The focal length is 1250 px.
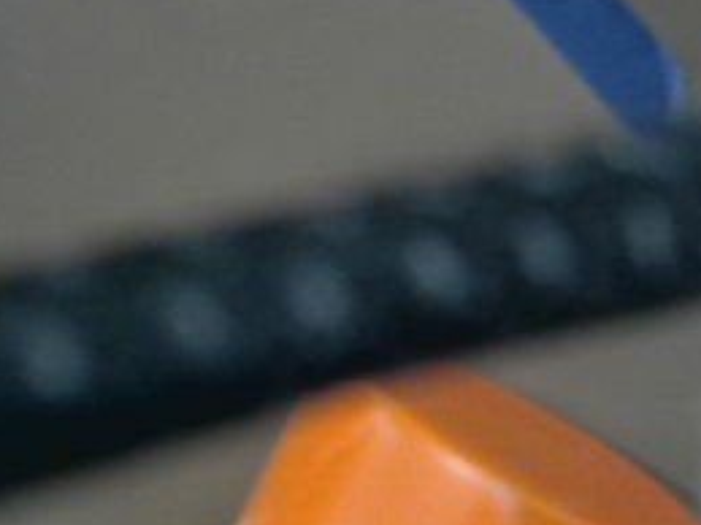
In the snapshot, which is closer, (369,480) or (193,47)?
(369,480)

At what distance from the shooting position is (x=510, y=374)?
0.528 ft

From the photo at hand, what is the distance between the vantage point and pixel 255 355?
154 millimetres

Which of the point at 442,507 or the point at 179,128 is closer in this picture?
the point at 442,507

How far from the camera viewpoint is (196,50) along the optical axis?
0.145 metres

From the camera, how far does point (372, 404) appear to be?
0.123 metres

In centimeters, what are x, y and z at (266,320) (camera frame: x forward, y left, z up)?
(15.3, 1.0, -0.7)

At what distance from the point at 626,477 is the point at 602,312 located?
2.2cm

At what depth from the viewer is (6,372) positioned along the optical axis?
14.8 centimetres

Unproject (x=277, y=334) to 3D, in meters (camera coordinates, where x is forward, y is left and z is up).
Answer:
(0.154, 0.009, -0.009)

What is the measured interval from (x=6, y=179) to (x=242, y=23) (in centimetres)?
3.3

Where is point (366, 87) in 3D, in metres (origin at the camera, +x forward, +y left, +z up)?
(0.150, -0.002, 0.021)

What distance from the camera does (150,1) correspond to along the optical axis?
14.3 cm

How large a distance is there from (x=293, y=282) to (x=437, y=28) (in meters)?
0.035

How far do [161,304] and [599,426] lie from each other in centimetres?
5.9

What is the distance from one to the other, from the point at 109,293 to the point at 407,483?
50 mm

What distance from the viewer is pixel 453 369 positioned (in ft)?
0.517

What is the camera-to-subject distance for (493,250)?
0.514 feet

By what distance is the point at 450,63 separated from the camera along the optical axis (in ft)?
0.494

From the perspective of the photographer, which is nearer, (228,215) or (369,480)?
(369,480)
